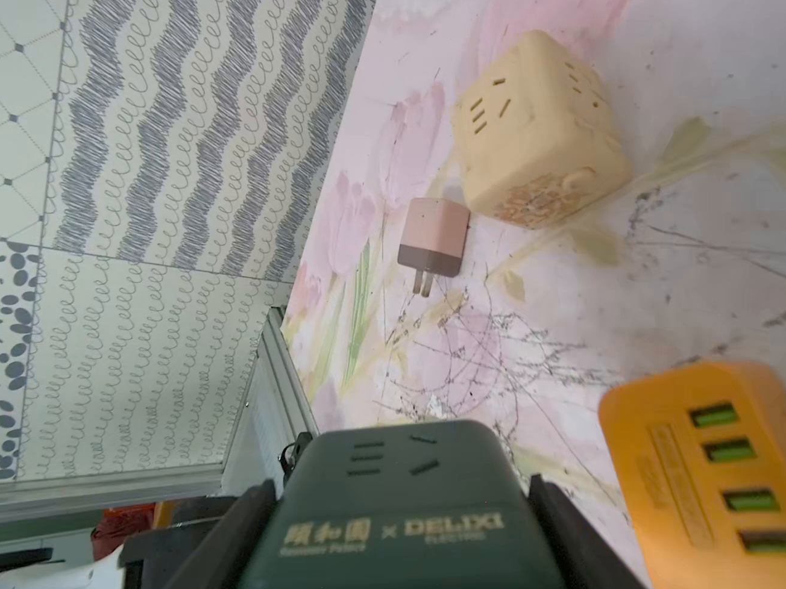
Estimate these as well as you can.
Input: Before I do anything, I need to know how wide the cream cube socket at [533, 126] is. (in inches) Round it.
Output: Roughly 3 in.
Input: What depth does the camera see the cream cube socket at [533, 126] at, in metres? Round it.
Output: Roughly 0.16 m.
